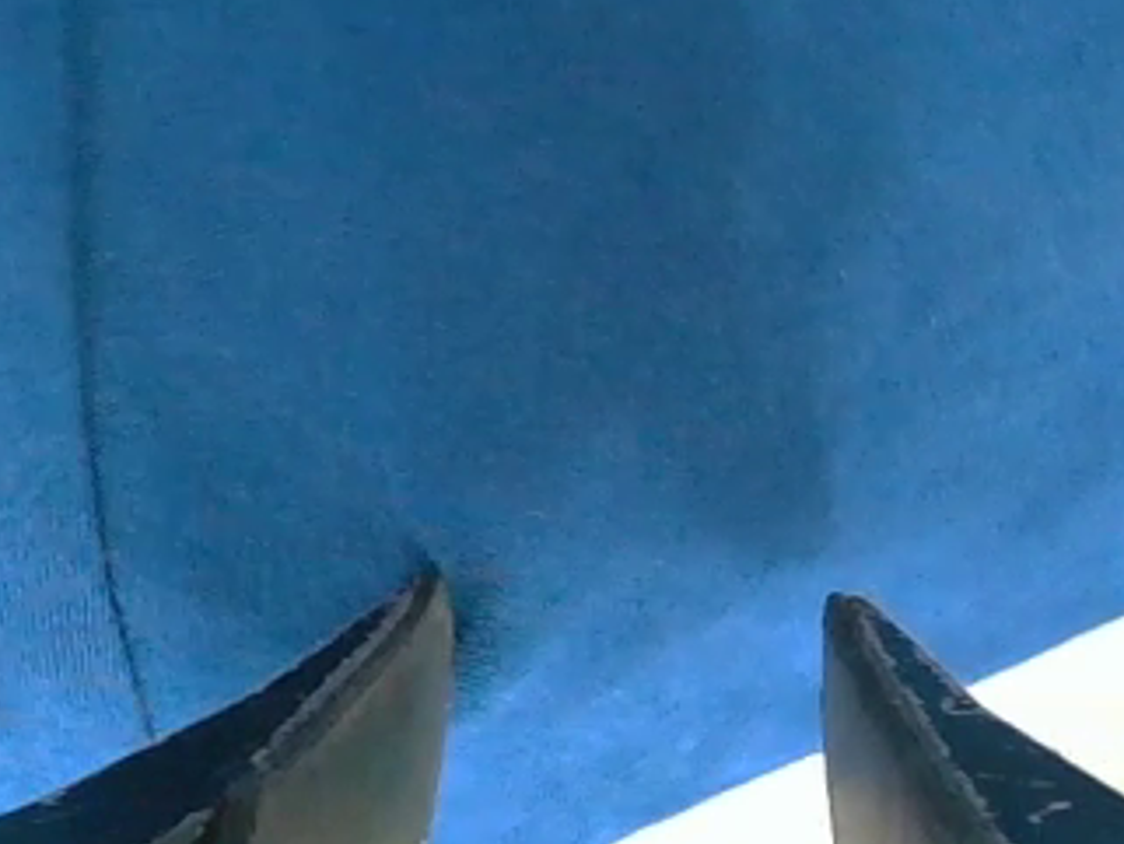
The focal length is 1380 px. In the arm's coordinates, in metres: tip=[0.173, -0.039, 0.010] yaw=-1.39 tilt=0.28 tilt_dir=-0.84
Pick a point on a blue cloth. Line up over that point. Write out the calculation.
Blue cloth: pixel (674, 124)
Spot straight below the gripper: (633, 619)
Offset right in the image ≈ 0.007 m
Offset up in the image ≈ 0.055 m
Image right, in the arm's axes = (cos(yaw), sin(yaw)) = (cos(-1.39), sin(-1.39)) = (0.180, -0.984)
Image up, in the arm's axes = (-sin(yaw), cos(yaw)) = (0.984, 0.180)
Move = offset right × image right + offset up × image up = 0.007 × (0.180, -0.984) + 0.055 × (0.984, 0.180) = (0.055, 0.003) m
Target = tip + move = (0.173, -0.039) + (0.055, 0.003) = (0.228, -0.036) m
Distance to move = √(0.055² + 0.003²) = 0.055 m
Lined up already (within 0.02 m)? 0.055 ≥ 0.02, so no
